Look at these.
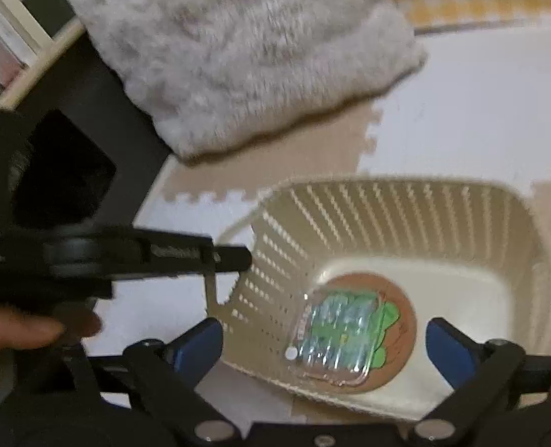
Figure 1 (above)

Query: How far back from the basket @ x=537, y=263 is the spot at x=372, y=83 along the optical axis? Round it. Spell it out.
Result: nine inches
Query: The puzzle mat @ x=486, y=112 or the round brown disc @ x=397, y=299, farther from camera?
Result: the puzzle mat
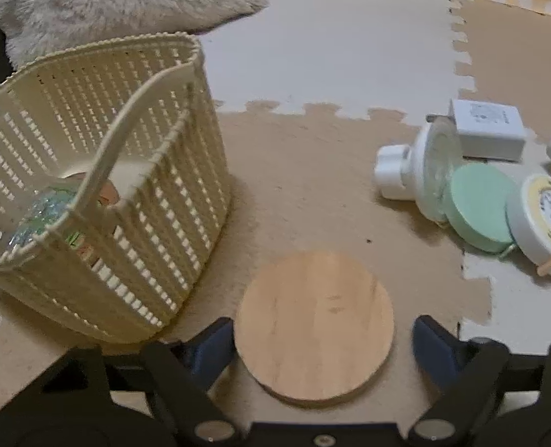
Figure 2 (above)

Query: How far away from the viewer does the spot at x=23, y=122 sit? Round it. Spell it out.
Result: nine inches
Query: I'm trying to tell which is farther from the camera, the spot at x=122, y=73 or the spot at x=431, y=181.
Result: the spot at x=122, y=73
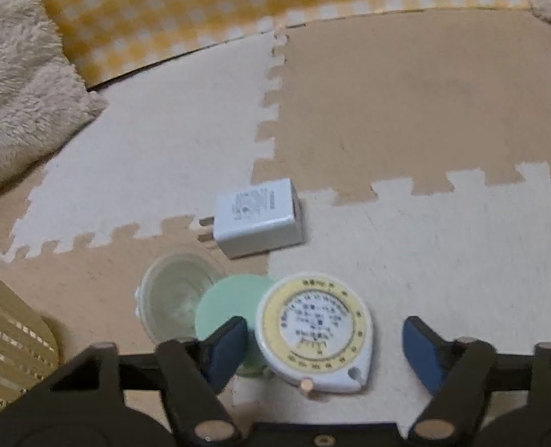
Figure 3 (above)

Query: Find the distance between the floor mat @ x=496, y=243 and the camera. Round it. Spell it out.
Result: seven inches
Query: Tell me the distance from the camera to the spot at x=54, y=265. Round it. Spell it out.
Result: eleven inches
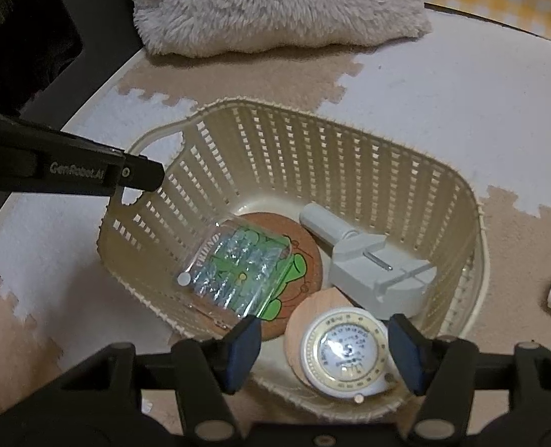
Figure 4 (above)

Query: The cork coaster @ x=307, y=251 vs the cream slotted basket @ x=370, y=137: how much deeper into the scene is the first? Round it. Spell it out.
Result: three inches
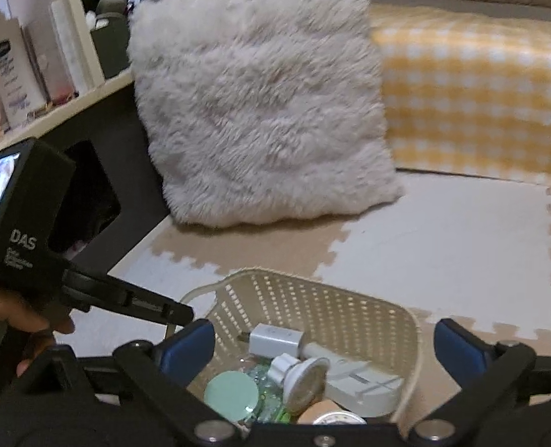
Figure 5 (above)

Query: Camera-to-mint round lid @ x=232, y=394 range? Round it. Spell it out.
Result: twelve inches
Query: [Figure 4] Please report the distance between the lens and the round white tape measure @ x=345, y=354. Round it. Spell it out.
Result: eight inches
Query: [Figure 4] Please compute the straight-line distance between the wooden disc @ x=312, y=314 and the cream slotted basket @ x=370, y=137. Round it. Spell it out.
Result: four inches
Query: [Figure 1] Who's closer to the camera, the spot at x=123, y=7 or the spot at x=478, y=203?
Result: the spot at x=478, y=203
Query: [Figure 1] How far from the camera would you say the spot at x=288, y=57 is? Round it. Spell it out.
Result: fifteen inches
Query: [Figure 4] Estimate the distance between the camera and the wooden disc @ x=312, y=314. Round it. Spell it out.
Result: nine inches
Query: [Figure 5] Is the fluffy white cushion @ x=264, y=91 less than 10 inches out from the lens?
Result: no
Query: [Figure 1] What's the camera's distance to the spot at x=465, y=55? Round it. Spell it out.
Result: fifteen inches
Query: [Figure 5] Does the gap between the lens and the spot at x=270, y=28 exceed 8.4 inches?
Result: yes
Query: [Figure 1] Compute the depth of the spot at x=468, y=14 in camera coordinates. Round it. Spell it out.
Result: sixteen inches
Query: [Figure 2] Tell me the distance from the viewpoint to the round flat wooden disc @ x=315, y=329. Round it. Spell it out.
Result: six inches
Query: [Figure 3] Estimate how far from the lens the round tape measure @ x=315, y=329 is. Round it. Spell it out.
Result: six inches
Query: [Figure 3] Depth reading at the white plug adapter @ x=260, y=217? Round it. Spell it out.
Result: eight inches
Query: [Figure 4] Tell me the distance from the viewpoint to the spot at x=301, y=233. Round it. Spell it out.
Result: eleven inches
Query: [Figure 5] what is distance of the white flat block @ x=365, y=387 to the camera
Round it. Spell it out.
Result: eleven inches
